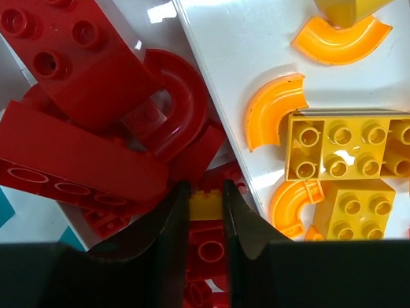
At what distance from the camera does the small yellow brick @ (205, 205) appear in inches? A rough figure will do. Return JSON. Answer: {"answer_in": 6}
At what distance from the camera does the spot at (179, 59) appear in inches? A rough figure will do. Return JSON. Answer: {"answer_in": 5}
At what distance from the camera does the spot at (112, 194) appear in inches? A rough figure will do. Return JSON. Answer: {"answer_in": 5}
